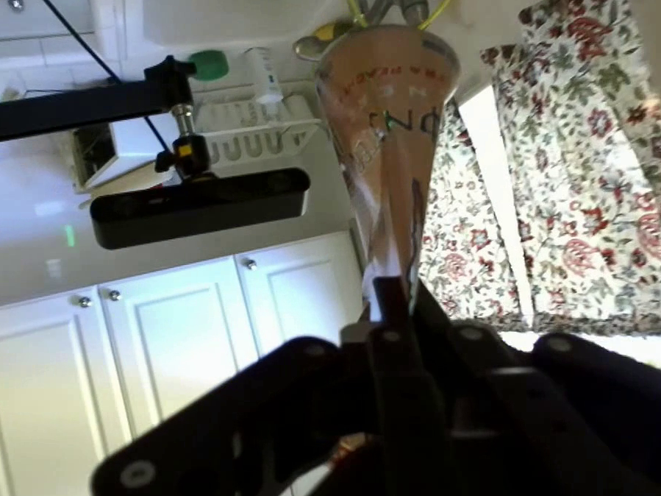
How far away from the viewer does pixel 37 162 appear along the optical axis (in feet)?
5.645

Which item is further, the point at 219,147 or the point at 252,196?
the point at 219,147

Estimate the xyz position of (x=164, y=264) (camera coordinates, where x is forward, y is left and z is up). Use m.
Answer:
(1.700, 0.532, -0.053)

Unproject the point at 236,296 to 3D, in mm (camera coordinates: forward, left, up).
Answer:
(1550, 273, -139)

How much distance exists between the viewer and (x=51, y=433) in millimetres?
1337

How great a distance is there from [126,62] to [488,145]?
889mm

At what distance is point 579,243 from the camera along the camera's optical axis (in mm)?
825

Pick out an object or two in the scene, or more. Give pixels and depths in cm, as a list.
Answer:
- can (392, 116): 17.5 cm

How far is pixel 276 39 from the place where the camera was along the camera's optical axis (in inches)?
54.10

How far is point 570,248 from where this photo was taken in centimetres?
84.4

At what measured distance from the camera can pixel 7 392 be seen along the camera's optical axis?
1329 mm

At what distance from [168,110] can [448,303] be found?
896 mm

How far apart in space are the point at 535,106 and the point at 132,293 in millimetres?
1129

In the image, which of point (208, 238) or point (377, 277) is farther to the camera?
point (208, 238)

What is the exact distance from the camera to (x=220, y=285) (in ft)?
5.065

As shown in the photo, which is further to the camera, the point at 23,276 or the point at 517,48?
the point at 23,276

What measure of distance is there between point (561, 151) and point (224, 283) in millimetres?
1019

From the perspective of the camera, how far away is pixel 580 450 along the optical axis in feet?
0.276
